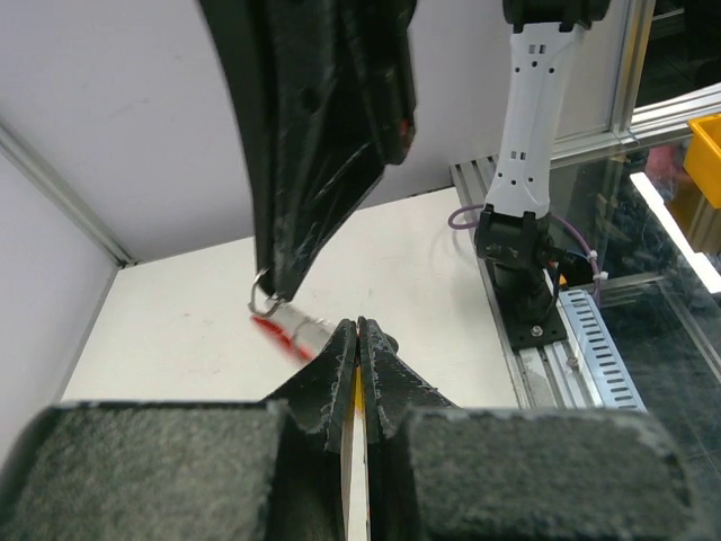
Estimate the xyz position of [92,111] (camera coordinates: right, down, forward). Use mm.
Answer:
(-435, -266, 709)

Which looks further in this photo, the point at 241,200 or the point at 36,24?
the point at 241,200

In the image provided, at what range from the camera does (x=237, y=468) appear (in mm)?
32

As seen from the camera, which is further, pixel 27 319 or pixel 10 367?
pixel 27 319

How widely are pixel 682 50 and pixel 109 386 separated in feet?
8.270

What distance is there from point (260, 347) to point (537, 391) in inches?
15.48

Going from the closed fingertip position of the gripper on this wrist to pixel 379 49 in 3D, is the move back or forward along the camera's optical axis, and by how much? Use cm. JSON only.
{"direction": "forward", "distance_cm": 2.1}

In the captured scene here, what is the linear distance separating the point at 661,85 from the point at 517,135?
189.0 cm

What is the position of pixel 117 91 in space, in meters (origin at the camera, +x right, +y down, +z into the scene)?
(-0.381, -0.286, 0.684)

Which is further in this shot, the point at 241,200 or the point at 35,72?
the point at 241,200

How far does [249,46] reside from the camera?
150mm

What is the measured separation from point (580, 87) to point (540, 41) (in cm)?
36.9

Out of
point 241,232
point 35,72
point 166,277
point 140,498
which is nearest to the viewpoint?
point 140,498

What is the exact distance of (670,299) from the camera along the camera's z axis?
541 millimetres

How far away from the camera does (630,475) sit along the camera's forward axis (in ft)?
0.102

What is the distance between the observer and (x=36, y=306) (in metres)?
0.746

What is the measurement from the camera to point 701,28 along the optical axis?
66.85 inches

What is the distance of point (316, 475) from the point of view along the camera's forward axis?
0.169ft

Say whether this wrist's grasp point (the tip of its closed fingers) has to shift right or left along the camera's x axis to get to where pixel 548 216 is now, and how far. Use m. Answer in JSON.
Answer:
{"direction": "right", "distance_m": 0.213}

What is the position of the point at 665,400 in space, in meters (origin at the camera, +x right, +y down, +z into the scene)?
(0.327, 0.135, 0.470)

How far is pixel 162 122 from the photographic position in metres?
0.724

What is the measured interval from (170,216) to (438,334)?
596 millimetres

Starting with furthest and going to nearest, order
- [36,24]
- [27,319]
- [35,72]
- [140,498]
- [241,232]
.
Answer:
[241,232] > [27,319] > [35,72] > [36,24] > [140,498]

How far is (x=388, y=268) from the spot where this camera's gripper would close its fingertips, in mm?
557

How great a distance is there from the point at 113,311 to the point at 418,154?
64.1cm

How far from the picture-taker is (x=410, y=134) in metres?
0.204

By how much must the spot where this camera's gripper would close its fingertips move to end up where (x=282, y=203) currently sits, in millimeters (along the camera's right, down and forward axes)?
(-31, -46, 22)
